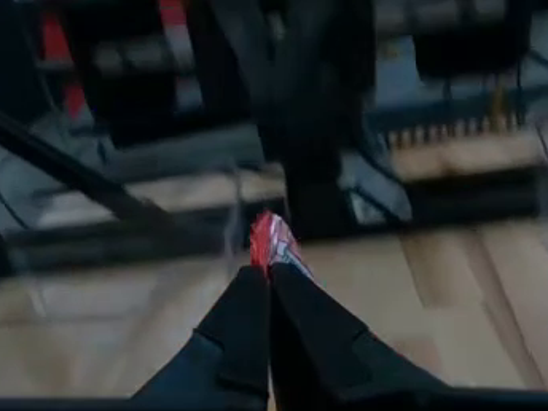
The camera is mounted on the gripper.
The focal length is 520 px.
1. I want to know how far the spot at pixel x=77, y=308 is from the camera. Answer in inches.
About 18.6 inches
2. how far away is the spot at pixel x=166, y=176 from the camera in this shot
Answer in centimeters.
About 69.8 centimeters
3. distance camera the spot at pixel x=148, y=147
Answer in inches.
About 31.5 inches
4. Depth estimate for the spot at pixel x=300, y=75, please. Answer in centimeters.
About 17.2 centimeters
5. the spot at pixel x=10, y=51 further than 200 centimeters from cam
Yes
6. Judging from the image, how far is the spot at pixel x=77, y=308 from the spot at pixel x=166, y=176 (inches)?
About 10.5 inches
